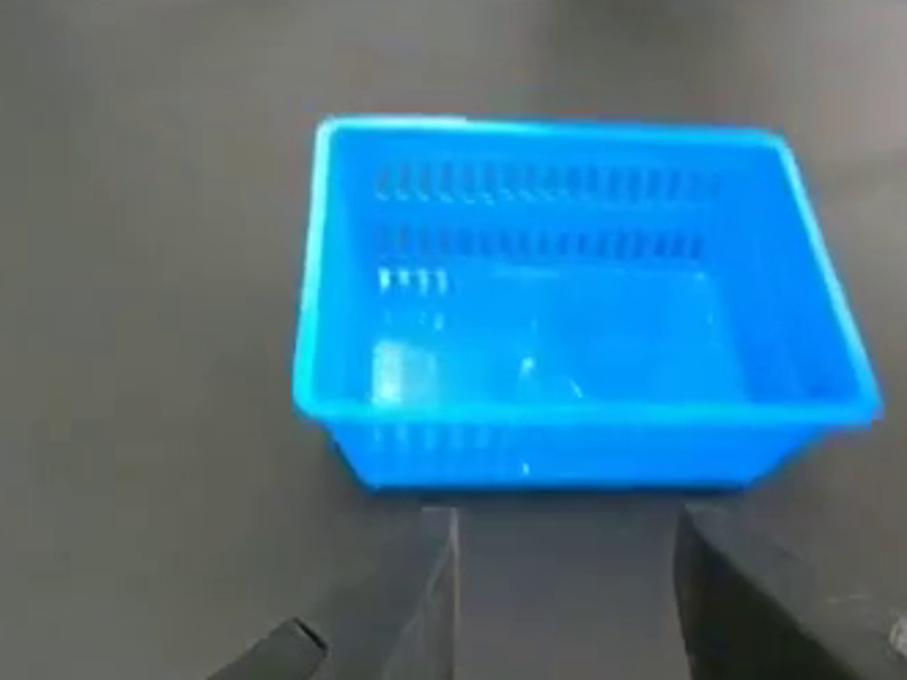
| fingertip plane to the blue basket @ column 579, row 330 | 20.5cm |
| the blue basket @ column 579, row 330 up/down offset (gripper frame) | 2.9cm down |
